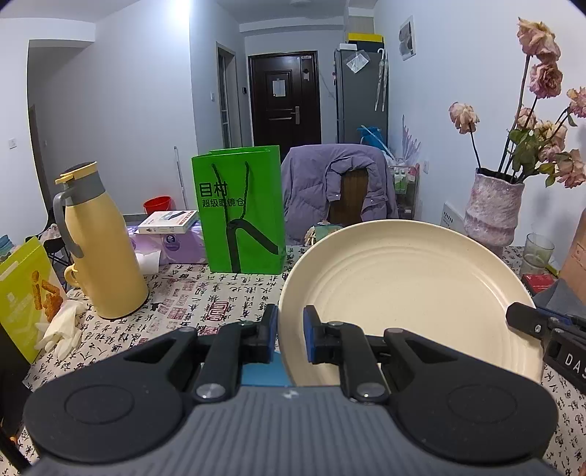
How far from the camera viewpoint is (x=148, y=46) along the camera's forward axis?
82.40 inches

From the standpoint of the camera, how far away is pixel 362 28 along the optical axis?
2758 mm

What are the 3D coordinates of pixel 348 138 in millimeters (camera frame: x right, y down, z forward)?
(648, -1198, 2911)

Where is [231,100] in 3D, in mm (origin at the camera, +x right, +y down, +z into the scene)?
(-933, -2208, 3748)

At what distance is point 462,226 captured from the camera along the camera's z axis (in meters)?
1.237

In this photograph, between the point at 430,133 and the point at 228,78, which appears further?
the point at 228,78

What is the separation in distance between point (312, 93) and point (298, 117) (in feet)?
1.690

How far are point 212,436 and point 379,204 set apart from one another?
1248 mm

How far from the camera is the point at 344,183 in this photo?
1240 mm

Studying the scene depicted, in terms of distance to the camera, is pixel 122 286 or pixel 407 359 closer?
pixel 407 359

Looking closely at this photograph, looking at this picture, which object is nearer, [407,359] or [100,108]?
[407,359]

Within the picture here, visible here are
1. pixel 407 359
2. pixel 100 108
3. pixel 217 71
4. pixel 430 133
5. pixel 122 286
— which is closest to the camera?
pixel 407 359

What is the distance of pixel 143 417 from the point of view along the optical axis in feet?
0.143

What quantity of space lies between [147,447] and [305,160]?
4.110ft

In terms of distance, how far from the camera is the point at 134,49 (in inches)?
82.76

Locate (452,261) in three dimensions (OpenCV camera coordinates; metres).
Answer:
(0.142, 0.016, 0.212)

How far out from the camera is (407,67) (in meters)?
1.837

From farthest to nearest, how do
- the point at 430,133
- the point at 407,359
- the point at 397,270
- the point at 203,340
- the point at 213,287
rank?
the point at 430,133 > the point at 213,287 > the point at 397,270 > the point at 203,340 > the point at 407,359

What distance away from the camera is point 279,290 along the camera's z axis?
0.570 m

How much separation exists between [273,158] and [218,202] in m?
0.150

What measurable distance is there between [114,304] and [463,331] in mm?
593

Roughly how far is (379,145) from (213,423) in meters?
2.626

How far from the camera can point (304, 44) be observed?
3853 mm
